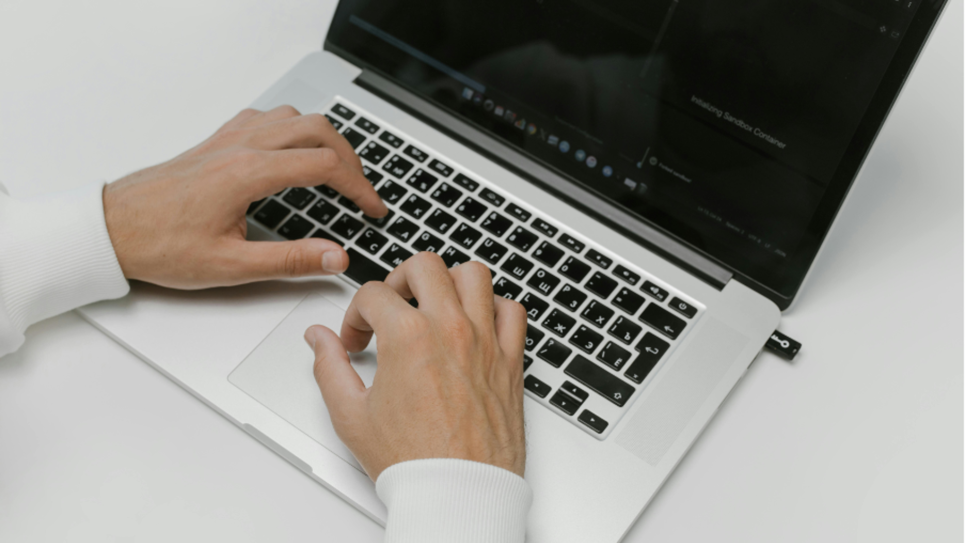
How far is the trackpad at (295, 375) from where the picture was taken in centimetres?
65.7
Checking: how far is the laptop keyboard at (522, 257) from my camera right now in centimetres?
70.3
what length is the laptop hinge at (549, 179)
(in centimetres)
26.6
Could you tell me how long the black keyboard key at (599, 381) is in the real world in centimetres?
3.9
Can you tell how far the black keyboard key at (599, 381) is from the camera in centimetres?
65.9
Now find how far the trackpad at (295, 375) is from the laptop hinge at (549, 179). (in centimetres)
20.8
